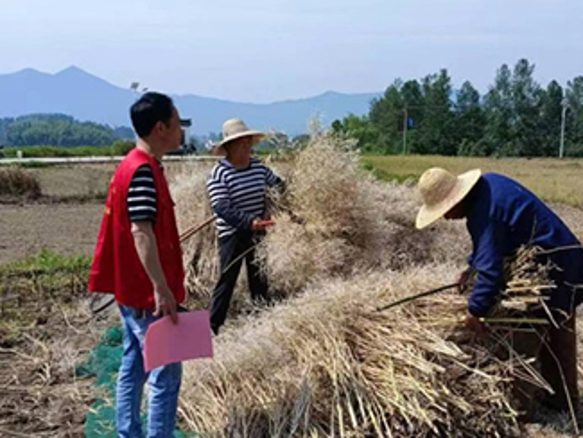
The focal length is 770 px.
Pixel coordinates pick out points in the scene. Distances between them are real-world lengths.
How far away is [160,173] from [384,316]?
4.65 feet

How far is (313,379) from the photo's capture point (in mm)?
3721

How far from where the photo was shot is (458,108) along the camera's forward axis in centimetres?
5922

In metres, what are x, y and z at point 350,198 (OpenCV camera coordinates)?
(0.48, -0.17, 6.20)

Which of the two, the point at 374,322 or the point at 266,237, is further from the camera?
the point at 266,237

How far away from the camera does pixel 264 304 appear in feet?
17.9

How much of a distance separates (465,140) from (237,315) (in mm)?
50368

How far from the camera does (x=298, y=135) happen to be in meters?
6.80

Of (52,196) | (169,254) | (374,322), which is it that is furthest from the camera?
(52,196)

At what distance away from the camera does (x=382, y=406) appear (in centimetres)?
362

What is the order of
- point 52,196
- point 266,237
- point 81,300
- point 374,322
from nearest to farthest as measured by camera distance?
1. point 374,322
2. point 266,237
3. point 81,300
4. point 52,196

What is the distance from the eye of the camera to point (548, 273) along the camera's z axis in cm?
385

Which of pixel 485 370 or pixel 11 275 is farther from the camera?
pixel 11 275

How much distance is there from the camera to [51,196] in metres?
18.9

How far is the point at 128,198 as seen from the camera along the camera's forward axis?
3.17m

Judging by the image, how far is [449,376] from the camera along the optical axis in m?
3.72

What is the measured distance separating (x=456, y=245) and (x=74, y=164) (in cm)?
2450

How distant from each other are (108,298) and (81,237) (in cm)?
631

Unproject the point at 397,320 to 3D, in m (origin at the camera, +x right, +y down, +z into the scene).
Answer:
(0.54, 0.52, 3.91)

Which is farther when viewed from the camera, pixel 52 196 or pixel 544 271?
pixel 52 196

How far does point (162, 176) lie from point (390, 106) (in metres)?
56.3

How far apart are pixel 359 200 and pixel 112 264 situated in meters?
3.21

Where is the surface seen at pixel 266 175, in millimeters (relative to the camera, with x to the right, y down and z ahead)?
(-181, -325, 5704)
